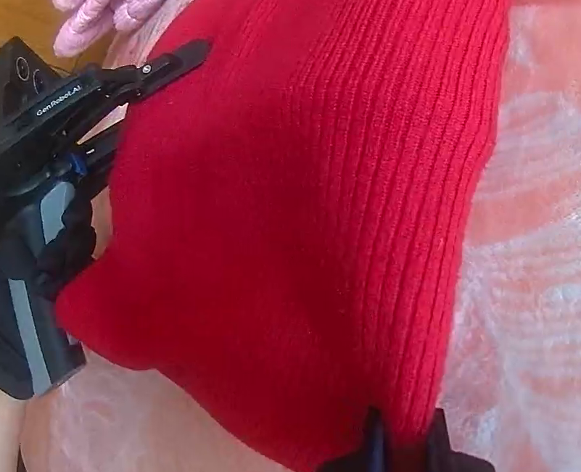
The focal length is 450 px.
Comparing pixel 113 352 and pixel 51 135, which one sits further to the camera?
pixel 51 135

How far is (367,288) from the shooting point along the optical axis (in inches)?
4.60

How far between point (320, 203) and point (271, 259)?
32 mm

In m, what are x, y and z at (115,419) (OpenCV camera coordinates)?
(-0.129, 0.119, 0.278)

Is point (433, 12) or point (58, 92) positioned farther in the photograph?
point (58, 92)

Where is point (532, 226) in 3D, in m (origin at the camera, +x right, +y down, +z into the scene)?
(0.069, -0.005, 0.115)

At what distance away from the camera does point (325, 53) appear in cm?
13.4

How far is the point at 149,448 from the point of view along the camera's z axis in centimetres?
23.8

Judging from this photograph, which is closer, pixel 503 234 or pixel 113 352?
pixel 503 234

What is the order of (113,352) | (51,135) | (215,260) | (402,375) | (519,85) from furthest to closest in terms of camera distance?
(51,135)
(113,352)
(215,260)
(519,85)
(402,375)

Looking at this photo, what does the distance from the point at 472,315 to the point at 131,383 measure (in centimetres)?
22.7

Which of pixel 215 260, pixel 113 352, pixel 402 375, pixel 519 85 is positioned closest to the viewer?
pixel 402 375

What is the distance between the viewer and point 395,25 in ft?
0.420

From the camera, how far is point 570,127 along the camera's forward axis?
11.3 cm

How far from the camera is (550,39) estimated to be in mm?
125

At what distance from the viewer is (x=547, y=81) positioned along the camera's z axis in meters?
0.123

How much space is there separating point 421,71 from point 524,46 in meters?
0.047

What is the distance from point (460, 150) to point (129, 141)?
19.6 centimetres

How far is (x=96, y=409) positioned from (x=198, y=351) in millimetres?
198

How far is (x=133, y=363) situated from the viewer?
0.201 meters

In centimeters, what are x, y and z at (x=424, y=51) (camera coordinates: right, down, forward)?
(3.7, -5.7, 12.3)

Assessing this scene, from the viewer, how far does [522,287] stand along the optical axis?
112 millimetres

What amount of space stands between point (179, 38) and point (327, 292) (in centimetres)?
21.4
